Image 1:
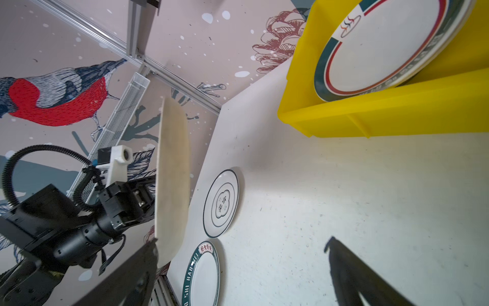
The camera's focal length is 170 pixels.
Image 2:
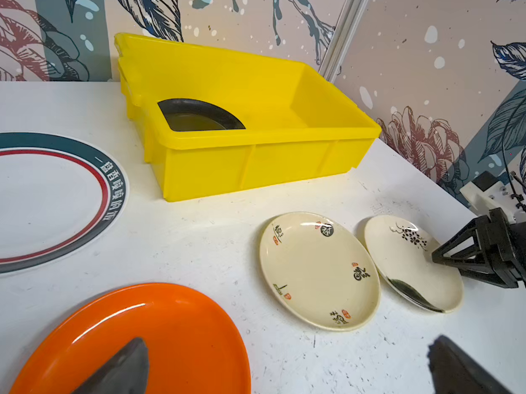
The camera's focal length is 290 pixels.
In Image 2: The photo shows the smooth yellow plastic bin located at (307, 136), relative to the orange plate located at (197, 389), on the right.
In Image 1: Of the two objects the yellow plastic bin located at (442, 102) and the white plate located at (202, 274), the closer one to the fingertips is the yellow plastic bin.
